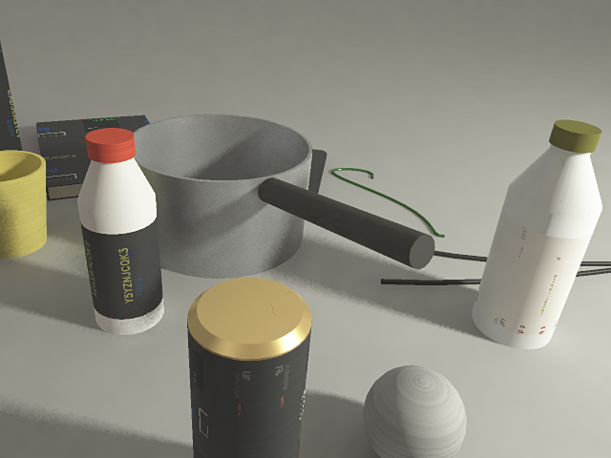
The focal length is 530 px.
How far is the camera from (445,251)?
53.9 cm

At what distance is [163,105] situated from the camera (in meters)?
0.878

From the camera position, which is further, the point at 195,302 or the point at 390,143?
the point at 390,143

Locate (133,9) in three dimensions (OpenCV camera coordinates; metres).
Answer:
(-0.551, -0.704, 1.702)

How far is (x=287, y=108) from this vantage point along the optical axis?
91.5 cm

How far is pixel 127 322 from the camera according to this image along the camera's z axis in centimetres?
39.3

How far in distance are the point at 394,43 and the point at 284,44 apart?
338 millimetres

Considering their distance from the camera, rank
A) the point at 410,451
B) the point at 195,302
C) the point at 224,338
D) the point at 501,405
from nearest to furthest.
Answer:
the point at 224,338
the point at 195,302
the point at 410,451
the point at 501,405

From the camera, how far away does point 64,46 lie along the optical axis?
3.901 ft

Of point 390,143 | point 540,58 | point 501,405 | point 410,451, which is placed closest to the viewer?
point 410,451

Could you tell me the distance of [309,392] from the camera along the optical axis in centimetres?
36.3

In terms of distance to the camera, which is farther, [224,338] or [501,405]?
[501,405]

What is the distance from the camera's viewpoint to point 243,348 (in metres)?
0.206

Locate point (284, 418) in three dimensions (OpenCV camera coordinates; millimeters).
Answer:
(-9, 82, 231)

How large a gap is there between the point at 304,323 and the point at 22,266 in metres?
0.345

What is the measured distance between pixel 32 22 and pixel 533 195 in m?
1.444

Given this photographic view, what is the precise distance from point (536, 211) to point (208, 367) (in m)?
0.259

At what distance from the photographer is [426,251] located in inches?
12.37

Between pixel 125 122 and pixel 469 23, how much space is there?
163.5 centimetres

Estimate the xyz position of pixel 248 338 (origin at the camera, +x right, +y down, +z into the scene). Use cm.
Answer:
(-2.2, 4.3, 20.9)

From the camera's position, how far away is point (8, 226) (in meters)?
0.454

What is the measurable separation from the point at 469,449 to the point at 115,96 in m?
0.794
